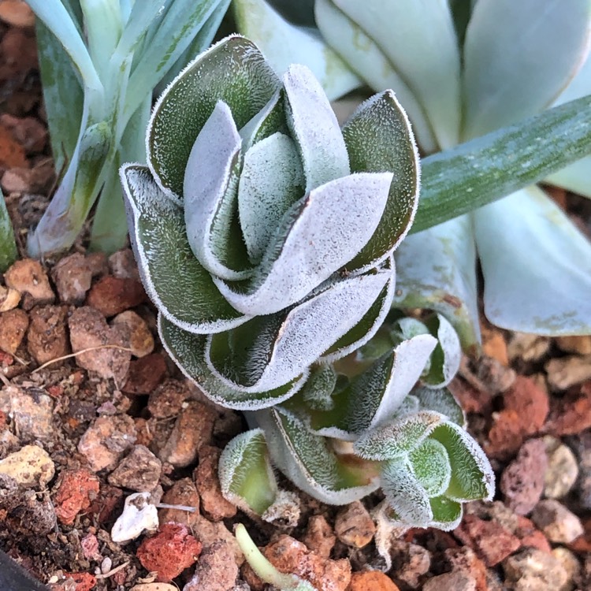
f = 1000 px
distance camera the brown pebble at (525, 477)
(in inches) 7.7
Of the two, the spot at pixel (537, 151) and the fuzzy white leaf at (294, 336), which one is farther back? spot at pixel (537, 151)
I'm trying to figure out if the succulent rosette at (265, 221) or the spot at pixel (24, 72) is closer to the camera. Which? succulent rosette at (265, 221)
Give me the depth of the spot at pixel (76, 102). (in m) 0.184
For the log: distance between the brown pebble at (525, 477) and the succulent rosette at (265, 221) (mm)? 88
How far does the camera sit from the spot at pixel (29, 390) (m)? 0.167
